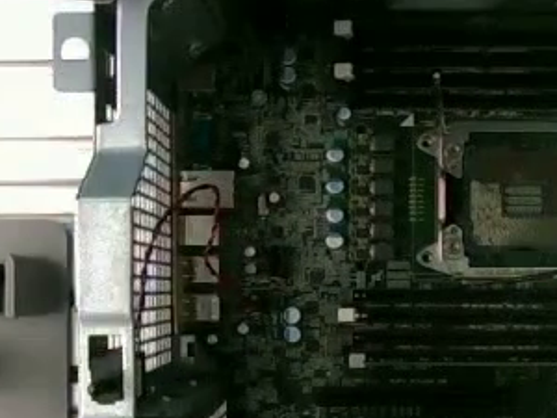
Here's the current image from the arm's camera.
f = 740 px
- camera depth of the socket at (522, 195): 14.0 inches
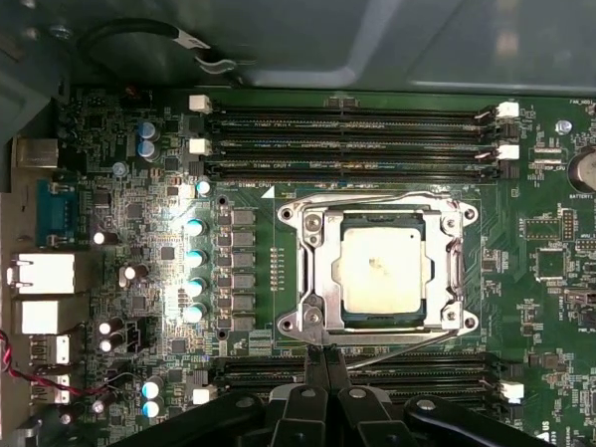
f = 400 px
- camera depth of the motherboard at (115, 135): 7.8 inches
